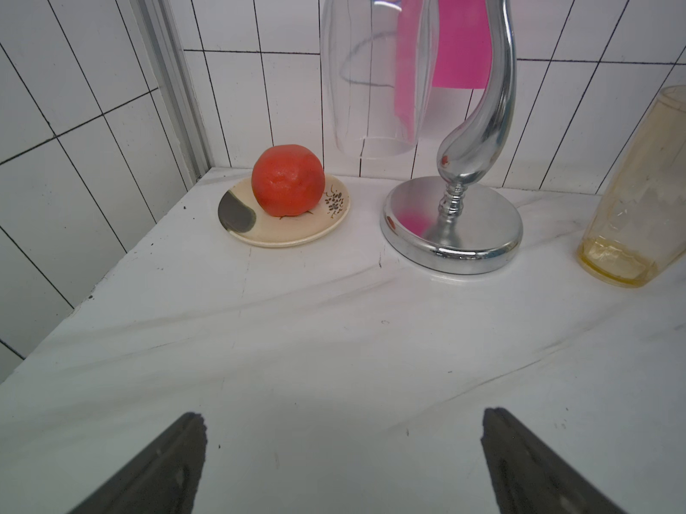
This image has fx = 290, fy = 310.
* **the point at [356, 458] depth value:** 17.0 centimetres
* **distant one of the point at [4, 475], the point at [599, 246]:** the point at [599, 246]
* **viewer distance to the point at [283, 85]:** 37.3 centimetres
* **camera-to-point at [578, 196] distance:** 38.4 centimetres
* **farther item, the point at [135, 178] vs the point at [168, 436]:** the point at [135, 178]
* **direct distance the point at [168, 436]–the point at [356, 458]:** 12.7 centimetres
